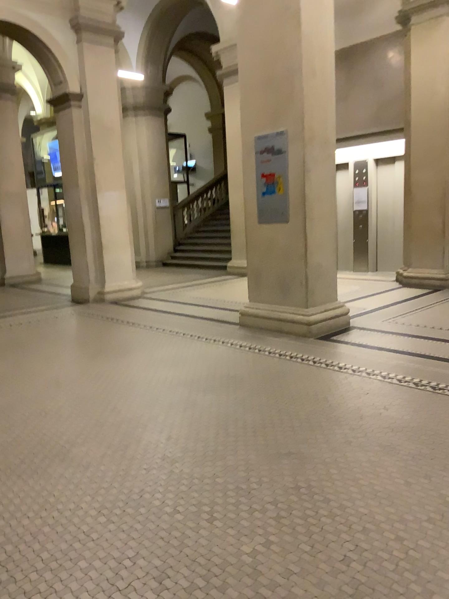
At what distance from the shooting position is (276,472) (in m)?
2.40

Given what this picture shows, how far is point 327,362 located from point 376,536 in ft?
7.24

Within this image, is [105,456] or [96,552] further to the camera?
[105,456]

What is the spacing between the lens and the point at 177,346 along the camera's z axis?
4715 mm

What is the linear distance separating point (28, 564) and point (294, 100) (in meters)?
4.49

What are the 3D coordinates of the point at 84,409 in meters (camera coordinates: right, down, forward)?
(-0.92, 0.77, 3.30)

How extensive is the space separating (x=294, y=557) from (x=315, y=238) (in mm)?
3472

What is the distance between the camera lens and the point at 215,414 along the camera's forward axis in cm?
314

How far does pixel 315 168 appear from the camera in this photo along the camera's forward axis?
16.0 feet

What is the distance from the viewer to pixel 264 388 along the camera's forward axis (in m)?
3.55

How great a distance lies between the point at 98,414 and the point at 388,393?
1.92 meters

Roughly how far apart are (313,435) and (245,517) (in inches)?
33.1

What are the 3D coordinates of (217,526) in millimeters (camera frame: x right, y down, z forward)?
(-24, 940, 2006)

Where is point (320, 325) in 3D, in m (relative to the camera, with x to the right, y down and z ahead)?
(0.96, 0.32, 4.93)

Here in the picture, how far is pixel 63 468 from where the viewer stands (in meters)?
2.54

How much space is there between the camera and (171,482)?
92.8 inches

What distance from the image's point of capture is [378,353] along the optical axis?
4.26 metres

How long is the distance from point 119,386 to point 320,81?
3419 millimetres

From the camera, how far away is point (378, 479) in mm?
2303
